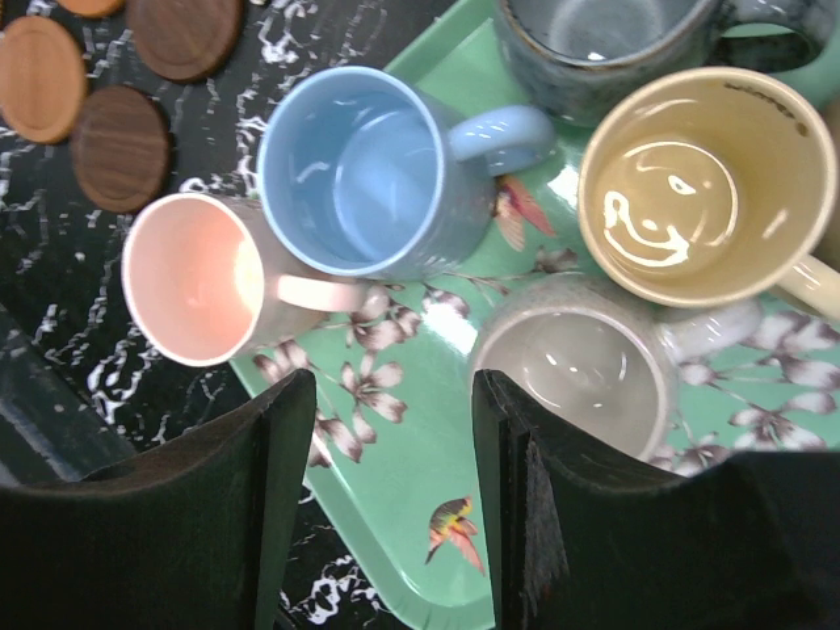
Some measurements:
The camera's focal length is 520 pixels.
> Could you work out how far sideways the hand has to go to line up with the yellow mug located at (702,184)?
Right: 14.6cm
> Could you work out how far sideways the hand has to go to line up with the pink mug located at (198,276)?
Left: 12.2cm
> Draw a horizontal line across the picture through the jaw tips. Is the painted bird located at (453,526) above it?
No
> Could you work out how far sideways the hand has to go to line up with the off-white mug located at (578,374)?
Right: 9.7cm
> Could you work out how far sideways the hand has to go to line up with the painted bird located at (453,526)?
Right: 2.9cm
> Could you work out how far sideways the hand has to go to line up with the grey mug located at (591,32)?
Right: 9.7cm
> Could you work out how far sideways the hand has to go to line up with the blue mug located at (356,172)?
Left: 2.8cm
